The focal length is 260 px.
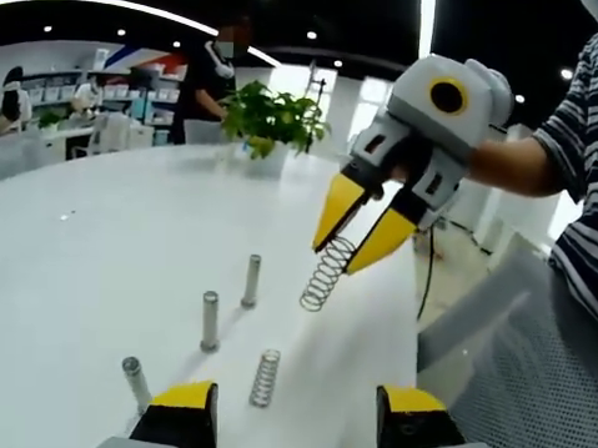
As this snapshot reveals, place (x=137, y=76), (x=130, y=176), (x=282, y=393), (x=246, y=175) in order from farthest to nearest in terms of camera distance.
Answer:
(x=137, y=76), (x=246, y=175), (x=130, y=176), (x=282, y=393)

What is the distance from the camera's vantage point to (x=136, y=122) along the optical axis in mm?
2428

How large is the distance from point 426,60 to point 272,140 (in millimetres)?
726

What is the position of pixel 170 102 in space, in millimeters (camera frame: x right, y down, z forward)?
(-2238, -2217, 3952)

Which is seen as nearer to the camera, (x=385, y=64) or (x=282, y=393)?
(x=282, y=393)

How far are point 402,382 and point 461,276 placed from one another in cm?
298.6

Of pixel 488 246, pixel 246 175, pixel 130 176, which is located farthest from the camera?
pixel 488 246

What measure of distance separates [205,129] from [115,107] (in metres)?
3.52

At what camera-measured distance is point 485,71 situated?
142mm

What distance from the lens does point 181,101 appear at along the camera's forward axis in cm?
127.4

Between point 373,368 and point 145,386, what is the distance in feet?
0.65

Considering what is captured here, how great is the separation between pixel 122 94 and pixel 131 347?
16.148ft

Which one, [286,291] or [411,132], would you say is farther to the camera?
[286,291]

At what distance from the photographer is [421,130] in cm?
18.0

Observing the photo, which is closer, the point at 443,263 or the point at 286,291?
the point at 286,291

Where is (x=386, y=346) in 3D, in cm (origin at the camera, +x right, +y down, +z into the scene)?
(9.4, 12.8, 24.9)

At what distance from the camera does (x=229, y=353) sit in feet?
0.65

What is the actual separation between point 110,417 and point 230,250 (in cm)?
27.5

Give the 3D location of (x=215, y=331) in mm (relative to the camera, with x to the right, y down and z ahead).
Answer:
(-68, 85, 193)

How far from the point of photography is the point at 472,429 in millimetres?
140

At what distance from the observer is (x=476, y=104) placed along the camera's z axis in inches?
5.30

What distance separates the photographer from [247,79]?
4927 millimetres

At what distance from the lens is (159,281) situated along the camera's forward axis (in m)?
0.27
